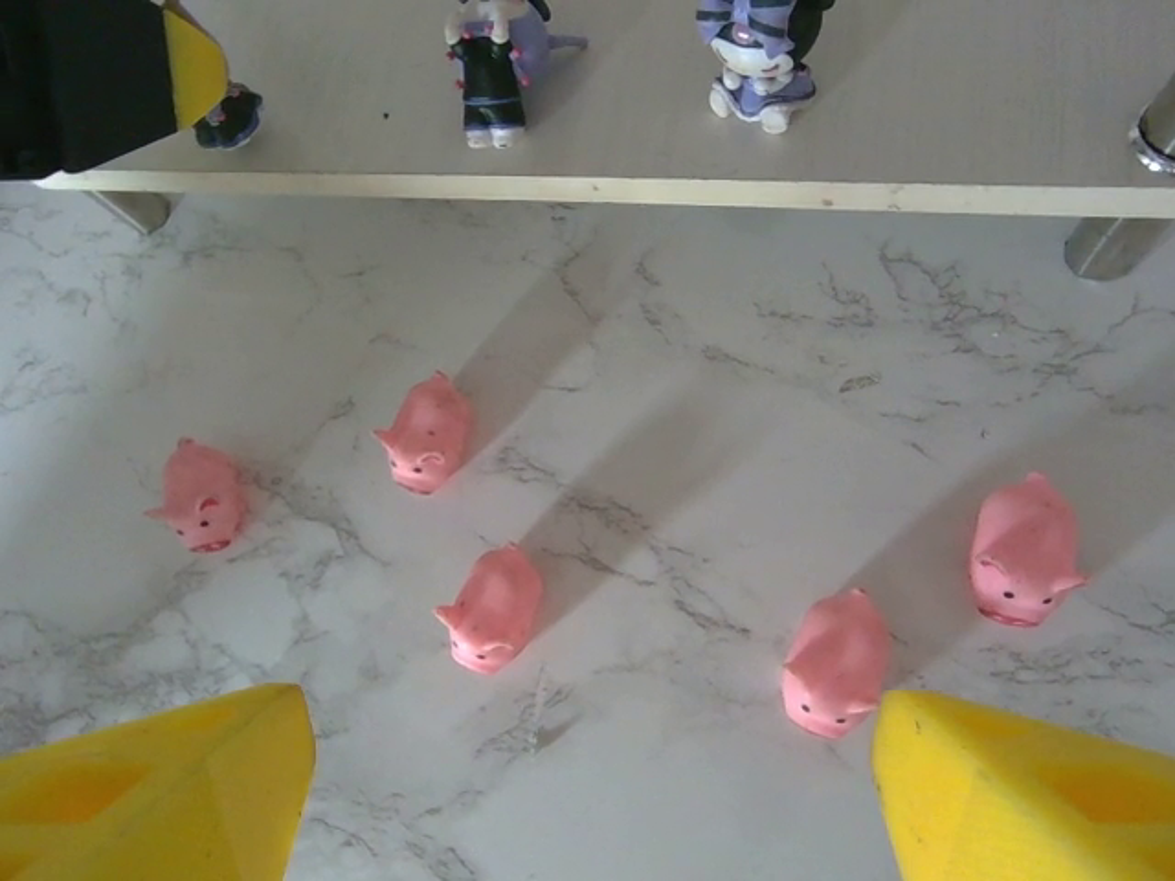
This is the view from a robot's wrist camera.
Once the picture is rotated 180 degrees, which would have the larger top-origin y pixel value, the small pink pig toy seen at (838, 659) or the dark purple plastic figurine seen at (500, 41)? The dark purple plastic figurine
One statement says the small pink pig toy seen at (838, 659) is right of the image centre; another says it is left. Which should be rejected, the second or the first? The second
